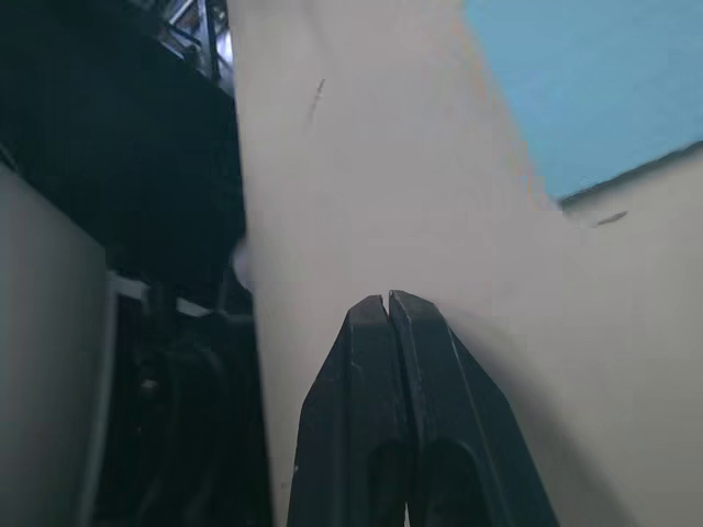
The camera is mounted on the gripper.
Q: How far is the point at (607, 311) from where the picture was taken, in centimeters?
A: Around 8.1 cm.
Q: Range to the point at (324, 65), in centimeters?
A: That's 16.8 cm.
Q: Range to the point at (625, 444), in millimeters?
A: Looks like 73 mm.
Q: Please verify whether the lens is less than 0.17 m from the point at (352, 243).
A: Yes
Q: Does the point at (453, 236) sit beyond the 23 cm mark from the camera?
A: No
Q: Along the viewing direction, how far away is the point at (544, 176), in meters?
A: It's 0.094 m away.
